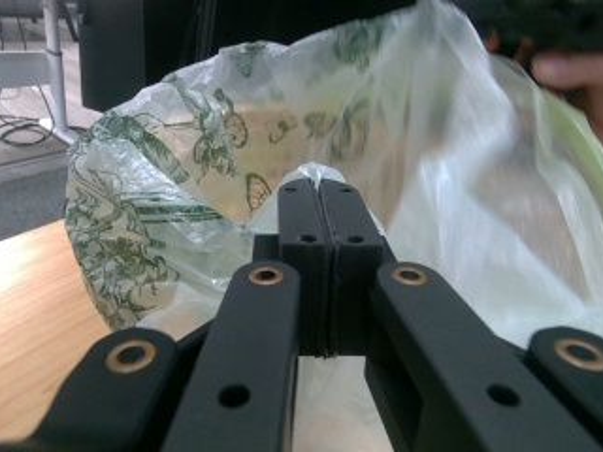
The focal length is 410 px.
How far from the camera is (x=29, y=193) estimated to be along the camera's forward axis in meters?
1.572

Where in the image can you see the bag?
(174, 217)

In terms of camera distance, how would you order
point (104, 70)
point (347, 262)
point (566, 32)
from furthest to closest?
1. point (104, 70)
2. point (566, 32)
3. point (347, 262)

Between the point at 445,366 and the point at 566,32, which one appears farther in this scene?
the point at 566,32

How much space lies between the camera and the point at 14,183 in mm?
1600

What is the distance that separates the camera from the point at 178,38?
169.4cm

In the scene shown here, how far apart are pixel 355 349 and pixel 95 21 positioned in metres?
2.169

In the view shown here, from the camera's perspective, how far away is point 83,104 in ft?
6.942

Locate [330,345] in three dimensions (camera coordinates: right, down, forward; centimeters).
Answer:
(0.6, 2.7, 9.2)

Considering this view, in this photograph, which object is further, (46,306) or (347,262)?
(46,306)

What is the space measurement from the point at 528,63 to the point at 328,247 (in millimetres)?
191

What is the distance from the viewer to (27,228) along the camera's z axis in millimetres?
1406

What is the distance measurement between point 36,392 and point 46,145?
6.227 feet

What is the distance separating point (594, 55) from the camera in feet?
0.663

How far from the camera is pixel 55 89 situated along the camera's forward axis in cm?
184.4

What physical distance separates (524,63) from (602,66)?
35mm

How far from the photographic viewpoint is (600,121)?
0.808 feet

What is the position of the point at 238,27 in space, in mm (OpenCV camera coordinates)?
(-244, -765, 1564)
